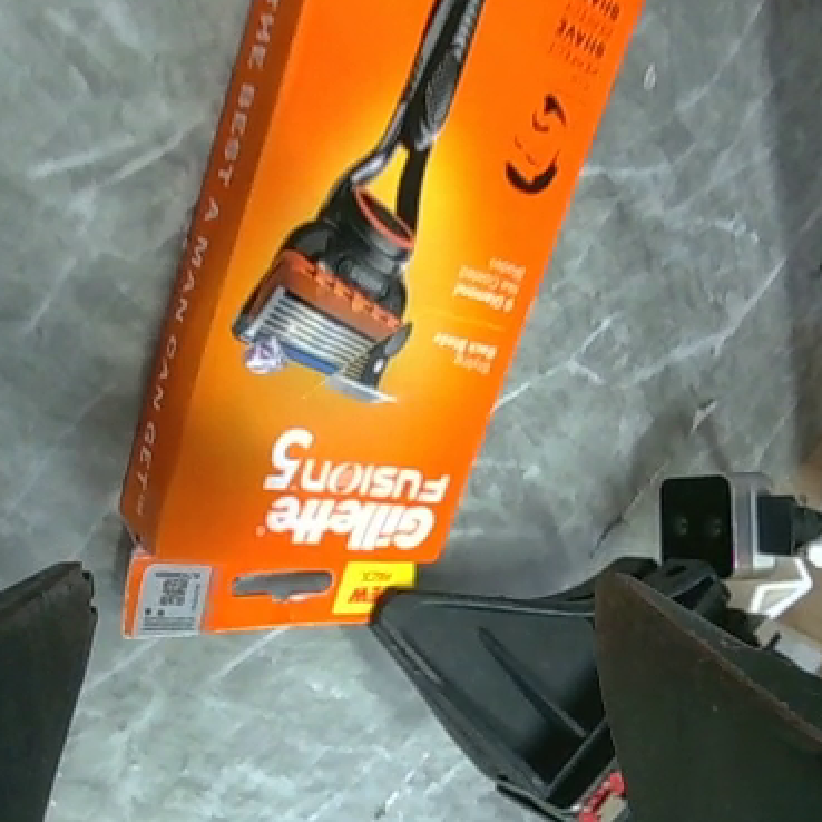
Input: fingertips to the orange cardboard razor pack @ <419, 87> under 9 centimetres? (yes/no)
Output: No.
